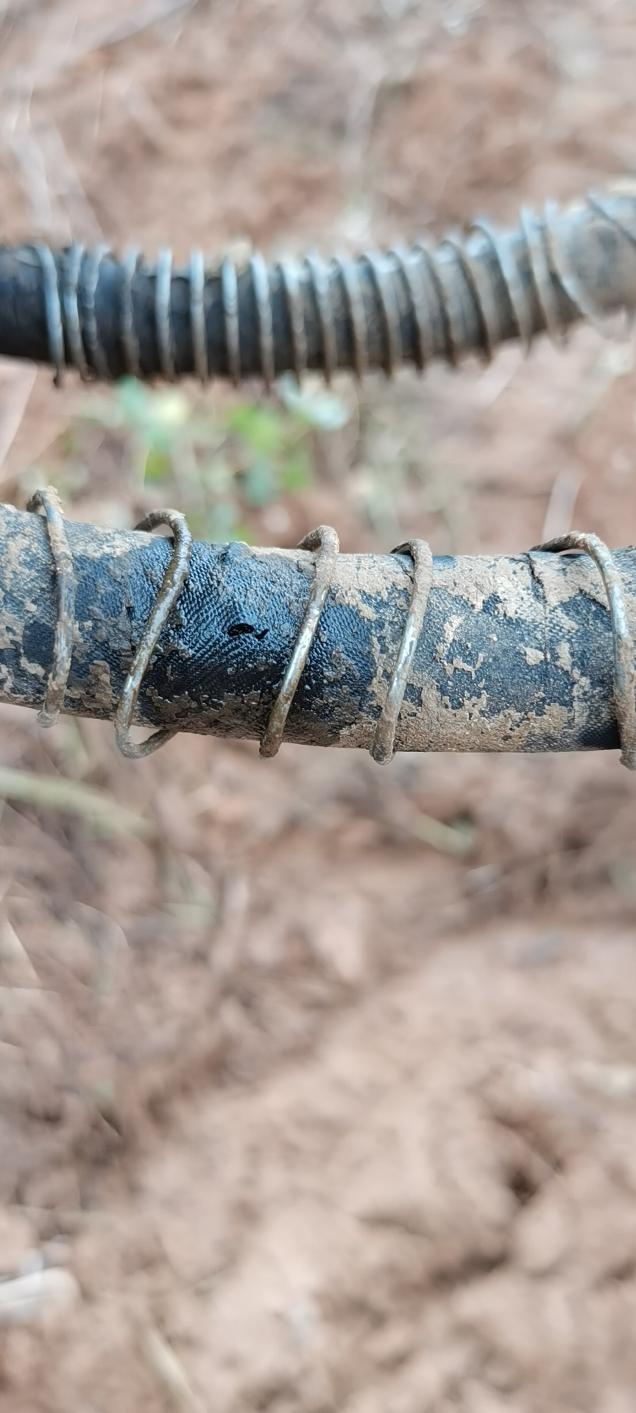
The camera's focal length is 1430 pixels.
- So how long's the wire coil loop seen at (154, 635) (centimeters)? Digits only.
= 3.5
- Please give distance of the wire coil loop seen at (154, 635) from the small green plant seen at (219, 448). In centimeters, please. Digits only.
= 26.2
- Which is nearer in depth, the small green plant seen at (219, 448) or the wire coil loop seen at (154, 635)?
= wire coil loop
